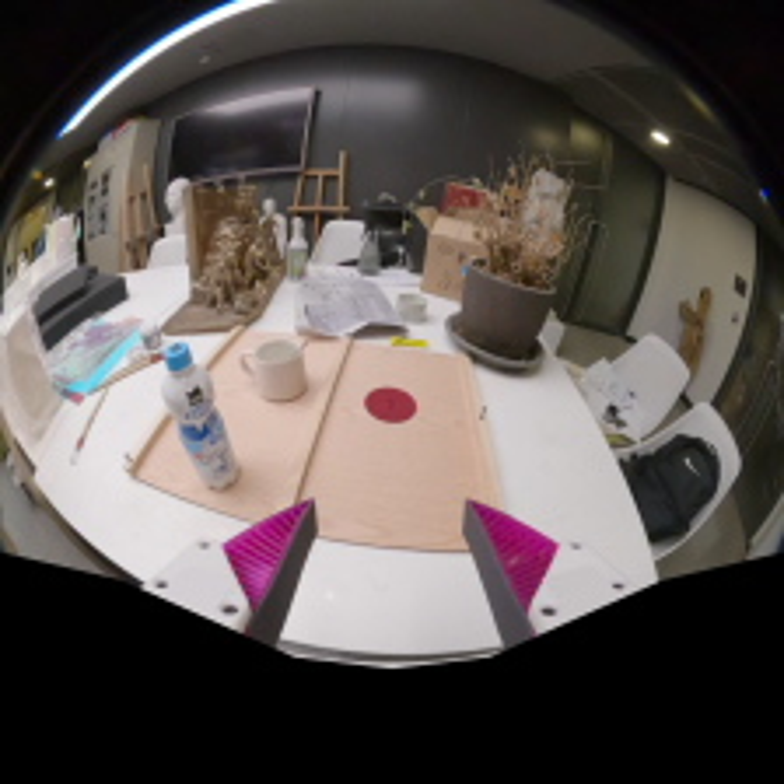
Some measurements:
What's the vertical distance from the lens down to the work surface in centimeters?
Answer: About 35.7 centimeters.
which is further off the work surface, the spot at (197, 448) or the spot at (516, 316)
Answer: The spot at (516, 316).
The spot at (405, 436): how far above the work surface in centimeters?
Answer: About 0.0 centimeters.
